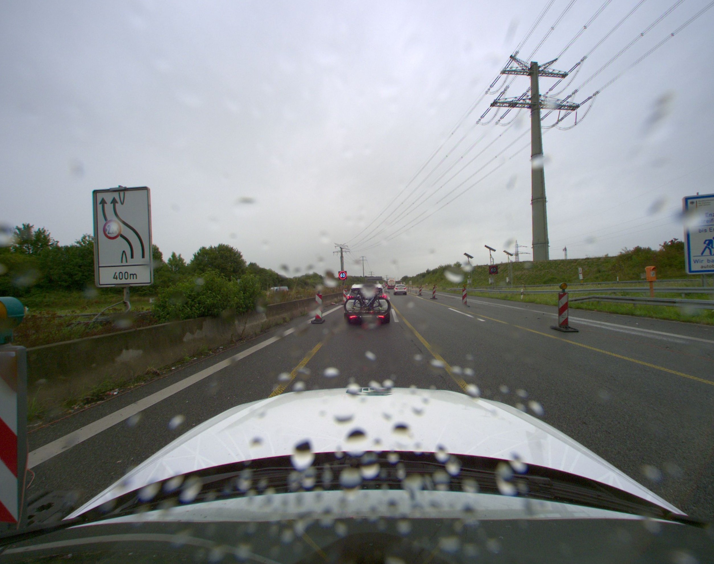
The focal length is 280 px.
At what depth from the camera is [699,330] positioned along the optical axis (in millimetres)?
7977

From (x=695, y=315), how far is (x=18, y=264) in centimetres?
6764

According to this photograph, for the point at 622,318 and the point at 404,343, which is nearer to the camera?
the point at 404,343

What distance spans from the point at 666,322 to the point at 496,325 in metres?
6.08

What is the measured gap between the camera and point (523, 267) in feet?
204

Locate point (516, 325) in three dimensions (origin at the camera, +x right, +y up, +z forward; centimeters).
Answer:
(560, -150, 955)

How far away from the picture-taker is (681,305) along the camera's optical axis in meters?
10.3

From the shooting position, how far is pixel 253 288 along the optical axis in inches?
347

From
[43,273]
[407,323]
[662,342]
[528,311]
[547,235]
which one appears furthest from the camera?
[547,235]

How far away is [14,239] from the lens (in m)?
43.5

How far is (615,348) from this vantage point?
6067 millimetres

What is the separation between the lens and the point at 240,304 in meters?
8.06

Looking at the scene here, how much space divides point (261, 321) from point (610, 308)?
1608 centimetres

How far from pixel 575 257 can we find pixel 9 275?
9495 centimetres

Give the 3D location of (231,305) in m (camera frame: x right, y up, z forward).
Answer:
(-3.33, -0.61, 7.41)

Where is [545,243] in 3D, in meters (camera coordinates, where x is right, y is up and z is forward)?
(49.37, 10.04, 71.06)

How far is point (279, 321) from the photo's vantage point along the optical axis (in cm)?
1081

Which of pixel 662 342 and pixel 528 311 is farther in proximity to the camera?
pixel 528 311

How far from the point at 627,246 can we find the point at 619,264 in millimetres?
5734

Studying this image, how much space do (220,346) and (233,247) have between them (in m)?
66.8

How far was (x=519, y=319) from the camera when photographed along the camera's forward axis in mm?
11069

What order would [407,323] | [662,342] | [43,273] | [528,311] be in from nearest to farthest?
[662,342] → [407,323] → [528,311] → [43,273]

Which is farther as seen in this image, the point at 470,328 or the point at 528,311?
the point at 528,311
